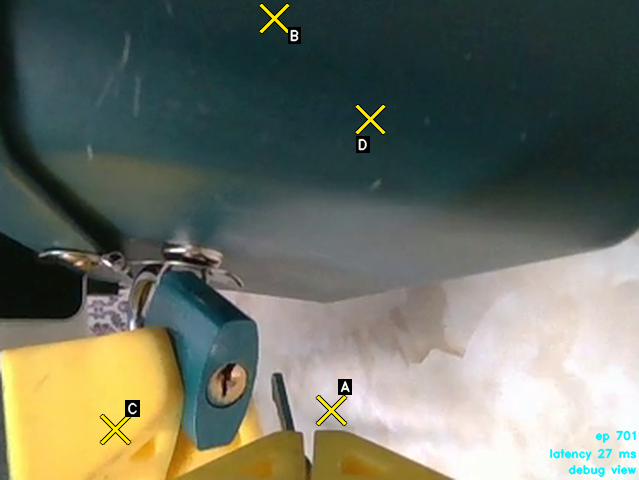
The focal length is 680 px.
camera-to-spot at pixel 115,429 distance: 11.7 cm
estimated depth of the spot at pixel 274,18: 5.5 cm
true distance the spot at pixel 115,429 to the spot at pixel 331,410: 19.5 cm
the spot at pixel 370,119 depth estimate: 5.8 cm
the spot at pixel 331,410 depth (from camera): 30.2 cm
